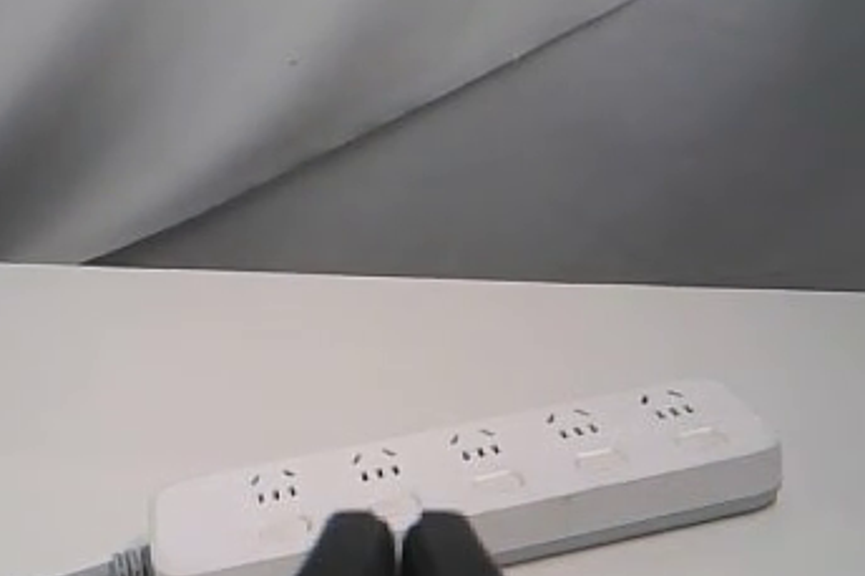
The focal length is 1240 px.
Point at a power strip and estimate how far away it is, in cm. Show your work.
Position in the image: (569, 476)
Edge pixels: (155, 564), (769, 430)
Apparent size = √((769 - 155)² + (564 - 430)²) = 628 px
True size ≈ 23.7 cm
Distance = focal length × true size / apparent size = 1240 × 23.7 / 628 = 46.8 cm
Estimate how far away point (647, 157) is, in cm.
87.8
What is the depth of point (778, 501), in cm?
48.7
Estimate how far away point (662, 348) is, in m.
0.620
